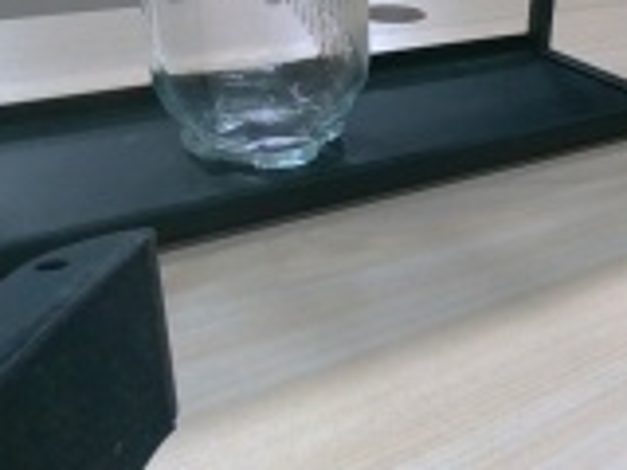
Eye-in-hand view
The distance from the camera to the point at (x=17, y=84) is forty-six centimetres.
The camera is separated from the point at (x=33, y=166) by thirty-three centimetres.
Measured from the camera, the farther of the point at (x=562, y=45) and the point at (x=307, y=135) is the point at (x=562, y=45).
